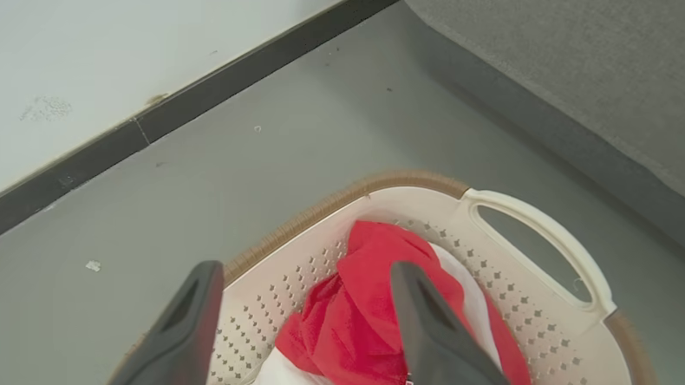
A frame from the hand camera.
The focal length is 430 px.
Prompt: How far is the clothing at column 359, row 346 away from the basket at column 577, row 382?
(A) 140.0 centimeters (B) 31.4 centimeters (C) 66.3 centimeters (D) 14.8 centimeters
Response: (D) 14.8 centimeters

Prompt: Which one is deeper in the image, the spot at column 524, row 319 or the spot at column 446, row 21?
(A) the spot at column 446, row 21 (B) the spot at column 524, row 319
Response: (A) the spot at column 446, row 21

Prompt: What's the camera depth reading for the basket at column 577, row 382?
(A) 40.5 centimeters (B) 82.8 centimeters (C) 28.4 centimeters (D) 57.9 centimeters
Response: (C) 28.4 centimeters

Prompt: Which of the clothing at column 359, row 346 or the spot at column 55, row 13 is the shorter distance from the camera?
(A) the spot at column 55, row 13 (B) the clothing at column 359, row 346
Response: (B) the clothing at column 359, row 346

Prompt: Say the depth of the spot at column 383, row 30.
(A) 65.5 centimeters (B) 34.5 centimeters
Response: (A) 65.5 centimeters

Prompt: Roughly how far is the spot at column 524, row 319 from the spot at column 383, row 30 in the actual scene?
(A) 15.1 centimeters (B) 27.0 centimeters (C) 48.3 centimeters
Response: (C) 48.3 centimeters

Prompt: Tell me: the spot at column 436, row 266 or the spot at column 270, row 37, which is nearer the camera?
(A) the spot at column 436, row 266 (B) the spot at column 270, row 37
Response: (A) the spot at column 436, row 266

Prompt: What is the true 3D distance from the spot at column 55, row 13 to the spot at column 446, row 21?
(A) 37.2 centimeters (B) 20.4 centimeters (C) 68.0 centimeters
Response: (A) 37.2 centimeters

